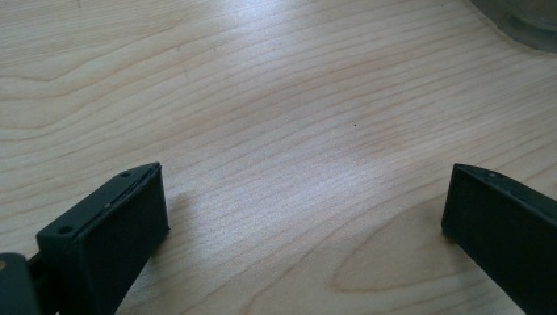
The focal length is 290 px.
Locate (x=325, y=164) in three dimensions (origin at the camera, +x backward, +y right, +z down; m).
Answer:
(-0.106, 0.017, 0.003)

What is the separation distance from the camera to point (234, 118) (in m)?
0.115

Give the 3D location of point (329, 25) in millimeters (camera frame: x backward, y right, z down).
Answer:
(-138, 25, -64)

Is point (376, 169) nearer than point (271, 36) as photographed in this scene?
Yes

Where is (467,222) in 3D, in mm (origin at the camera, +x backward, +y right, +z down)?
(-72, 48, 16)

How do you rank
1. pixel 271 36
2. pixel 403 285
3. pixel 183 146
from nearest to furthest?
pixel 403 285 < pixel 183 146 < pixel 271 36

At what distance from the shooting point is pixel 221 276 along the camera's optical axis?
8.9 cm

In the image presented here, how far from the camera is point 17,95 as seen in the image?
120 mm

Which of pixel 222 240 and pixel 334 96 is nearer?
pixel 222 240

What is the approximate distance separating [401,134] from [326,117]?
0.098 ft

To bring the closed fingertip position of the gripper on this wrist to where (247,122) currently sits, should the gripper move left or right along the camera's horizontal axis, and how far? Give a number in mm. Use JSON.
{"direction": "left", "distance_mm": 22}

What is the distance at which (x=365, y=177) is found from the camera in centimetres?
10.4

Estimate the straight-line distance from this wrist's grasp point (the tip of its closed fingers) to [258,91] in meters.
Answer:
0.041

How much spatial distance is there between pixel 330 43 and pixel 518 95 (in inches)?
3.27

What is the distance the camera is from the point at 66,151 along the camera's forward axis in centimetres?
10.8

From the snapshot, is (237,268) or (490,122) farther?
(490,122)

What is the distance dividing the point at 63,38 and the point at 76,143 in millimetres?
62

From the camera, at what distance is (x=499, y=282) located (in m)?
0.064

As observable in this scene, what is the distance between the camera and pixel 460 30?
0.137 meters

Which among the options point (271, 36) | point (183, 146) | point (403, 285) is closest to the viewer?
point (403, 285)

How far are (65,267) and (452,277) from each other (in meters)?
0.103

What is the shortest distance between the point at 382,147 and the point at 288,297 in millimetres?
64

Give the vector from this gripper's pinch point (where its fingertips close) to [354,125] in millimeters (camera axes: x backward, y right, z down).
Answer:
(0, 20, -20)

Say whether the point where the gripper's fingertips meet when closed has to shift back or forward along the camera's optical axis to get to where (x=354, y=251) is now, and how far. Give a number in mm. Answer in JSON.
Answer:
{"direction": "back", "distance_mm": 21}

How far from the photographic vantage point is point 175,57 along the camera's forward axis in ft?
0.424

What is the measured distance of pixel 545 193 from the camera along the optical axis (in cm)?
10.1
